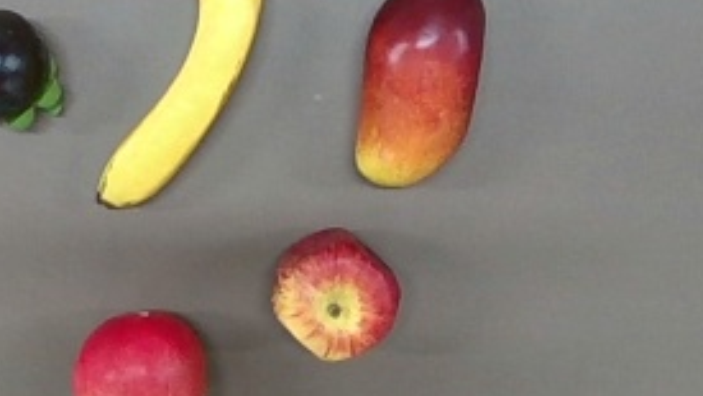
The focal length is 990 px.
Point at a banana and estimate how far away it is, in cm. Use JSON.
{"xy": [203, 47], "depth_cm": 54.8}
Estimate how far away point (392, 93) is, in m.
0.53
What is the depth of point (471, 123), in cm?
57.7
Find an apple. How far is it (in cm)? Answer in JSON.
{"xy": [333, 295], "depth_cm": 53.2}
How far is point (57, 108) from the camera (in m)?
0.58
